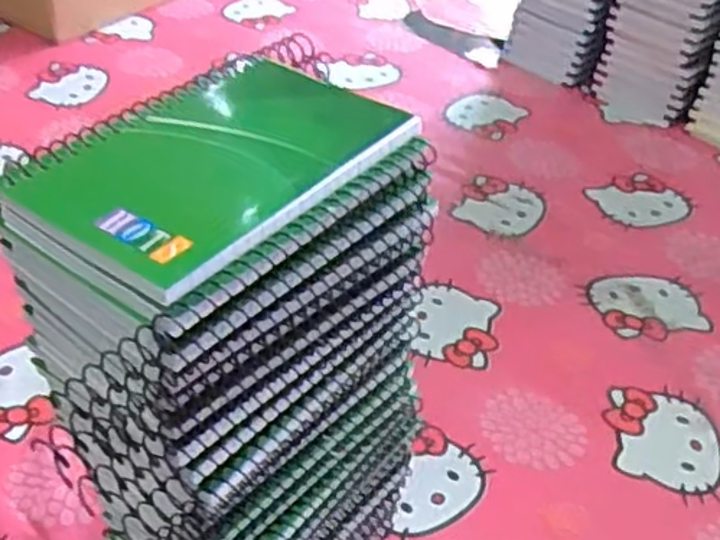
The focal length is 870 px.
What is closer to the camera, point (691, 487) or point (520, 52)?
point (691, 487)

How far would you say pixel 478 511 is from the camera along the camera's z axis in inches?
19.84

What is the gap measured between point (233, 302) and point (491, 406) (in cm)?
33.8

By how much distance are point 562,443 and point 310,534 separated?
0.744 feet

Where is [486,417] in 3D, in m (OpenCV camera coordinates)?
(0.082, 0.096, 0.560)

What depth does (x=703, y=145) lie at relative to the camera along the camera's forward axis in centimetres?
84.1

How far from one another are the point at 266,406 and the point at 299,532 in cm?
8.2

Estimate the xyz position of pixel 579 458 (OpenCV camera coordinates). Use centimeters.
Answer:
(13.6, 11.8, 53.9)

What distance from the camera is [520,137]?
836 millimetres

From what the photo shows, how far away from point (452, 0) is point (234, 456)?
86.9 cm

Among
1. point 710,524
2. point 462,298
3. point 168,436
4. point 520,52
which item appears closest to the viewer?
point 168,436

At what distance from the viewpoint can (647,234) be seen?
2.397 ft

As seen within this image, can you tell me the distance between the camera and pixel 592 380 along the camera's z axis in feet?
1.939

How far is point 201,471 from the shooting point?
0.293m

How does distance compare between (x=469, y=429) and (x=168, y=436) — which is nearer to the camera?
(x=168, y=436)

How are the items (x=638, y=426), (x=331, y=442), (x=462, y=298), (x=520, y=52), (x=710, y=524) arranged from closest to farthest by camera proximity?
(x=331, y=442) < (x=710, y=524) < (x=638, y=426) < (x=462, y=298) < (x=520, y=52)

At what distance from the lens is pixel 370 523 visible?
441 millimetres

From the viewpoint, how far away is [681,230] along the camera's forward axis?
734mm

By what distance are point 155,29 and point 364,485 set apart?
2.310 ft

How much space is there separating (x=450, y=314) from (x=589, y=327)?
0.101 metres

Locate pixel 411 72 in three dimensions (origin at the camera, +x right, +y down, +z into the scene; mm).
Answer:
(53, -202, 922)

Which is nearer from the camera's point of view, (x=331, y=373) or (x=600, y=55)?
(x=331, y=373)

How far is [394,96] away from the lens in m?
0.884
